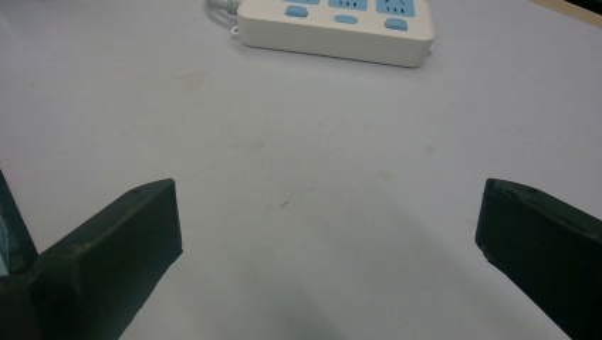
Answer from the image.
Compare the point at 416,281 with the point at 74,54: which one is closer to the camera?
The point at 416,281

Work out which of the point at 51,129 and the point at 257,251 is closer to the camera.
The point at 257,251

need distance the point at 74,54 to the point at 23,186
(in cm)
13.4 centimetres

How far does the point at 361,323 lie from the point of view of this shot? (in cm)
15.3 centimetres

The point at 23,186 and the point at 572,262: which of them is farther from the lens?
The point at 23,186

distance the point at 51,129 and the point at 257,251
(in cm)
17.4 centimetres

What's the length of the vector from the point at 572,262 to the point at 416,281? (in cm)
10.8 centimetres

